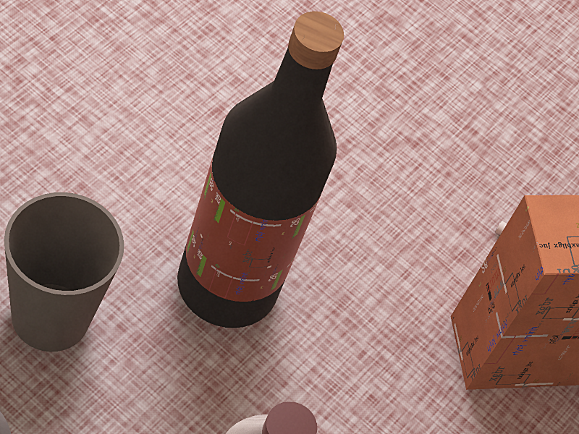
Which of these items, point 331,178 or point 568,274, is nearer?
point 568,274

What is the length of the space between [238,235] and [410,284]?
204 millimetres

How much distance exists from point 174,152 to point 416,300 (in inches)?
8.53

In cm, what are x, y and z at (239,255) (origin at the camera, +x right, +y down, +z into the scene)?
(-3.4, 2.6, 111.4)

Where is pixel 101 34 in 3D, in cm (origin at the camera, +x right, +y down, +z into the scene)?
(-14.9, -14.5, 131.4)

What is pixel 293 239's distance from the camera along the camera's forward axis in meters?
1.110

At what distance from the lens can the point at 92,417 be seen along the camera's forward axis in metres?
1.139

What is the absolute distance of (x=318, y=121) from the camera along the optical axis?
3.367 ft

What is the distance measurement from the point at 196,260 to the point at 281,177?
0.141m

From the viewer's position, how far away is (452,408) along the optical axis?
1202 millimetres

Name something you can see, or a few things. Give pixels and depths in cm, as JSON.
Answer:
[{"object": "bottle", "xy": [263, 184], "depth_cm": 104.2}]

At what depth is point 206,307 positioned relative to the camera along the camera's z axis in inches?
46.56

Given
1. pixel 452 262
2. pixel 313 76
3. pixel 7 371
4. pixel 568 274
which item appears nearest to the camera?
pixel 313 76

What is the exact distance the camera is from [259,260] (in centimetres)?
111.8

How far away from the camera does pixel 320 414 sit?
46.34 inches

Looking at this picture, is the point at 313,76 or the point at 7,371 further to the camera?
the point at 7,371

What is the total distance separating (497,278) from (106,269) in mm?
271

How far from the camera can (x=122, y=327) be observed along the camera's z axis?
1180 millimetres
